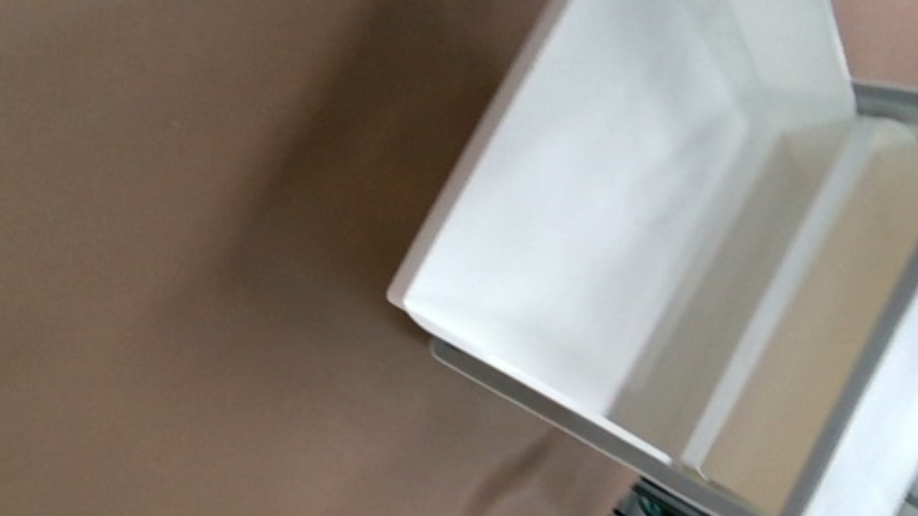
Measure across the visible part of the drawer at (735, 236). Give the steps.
True span ≈ 28.0 cm
Endpoints: (611, 455), (841, 50)
Span in the image = √((841 - 611)² + (455 - 50)²) = 466 px
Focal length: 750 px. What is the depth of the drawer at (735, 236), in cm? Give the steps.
Distance = focal length · true span / span in the image = 750 · 28.0 / 466 = 45.1 cm
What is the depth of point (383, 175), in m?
0.491
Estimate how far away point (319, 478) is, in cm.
55.6
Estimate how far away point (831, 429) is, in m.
0.407
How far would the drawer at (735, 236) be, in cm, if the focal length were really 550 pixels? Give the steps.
Distance = focal length · true span / span in the image = 550 · 28.0 / 466 = 33.0 cm
